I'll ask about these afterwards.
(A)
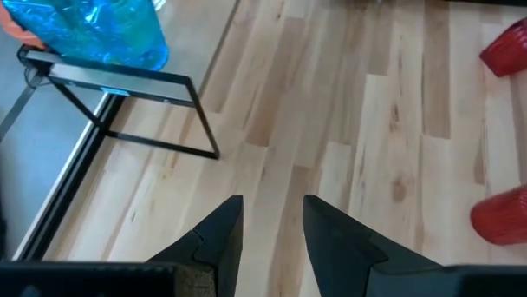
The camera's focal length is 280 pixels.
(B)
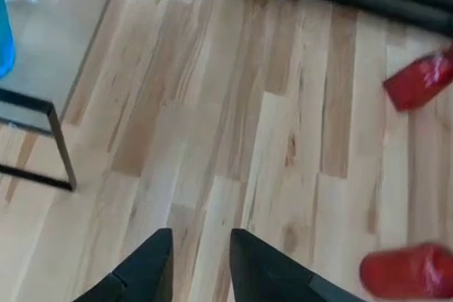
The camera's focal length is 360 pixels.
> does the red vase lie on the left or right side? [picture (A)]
right
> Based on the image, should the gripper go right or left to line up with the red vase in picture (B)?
right
